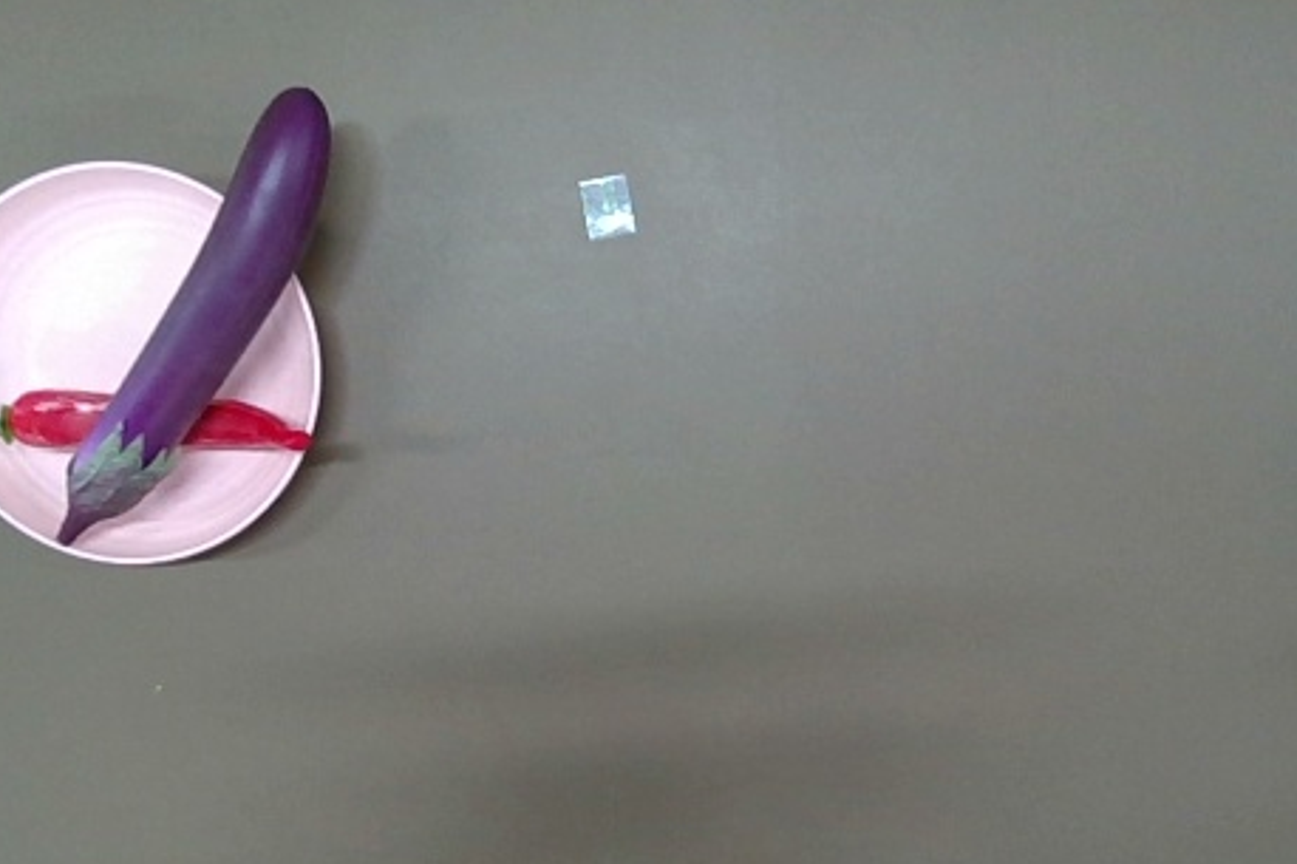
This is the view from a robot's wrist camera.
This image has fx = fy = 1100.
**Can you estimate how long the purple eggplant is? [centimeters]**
It's 23.2 centimeters long.

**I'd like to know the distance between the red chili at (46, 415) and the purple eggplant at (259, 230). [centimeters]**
Looks like 14.7 centimeters.

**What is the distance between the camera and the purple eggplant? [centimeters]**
Maybe 50.0 centimeters.

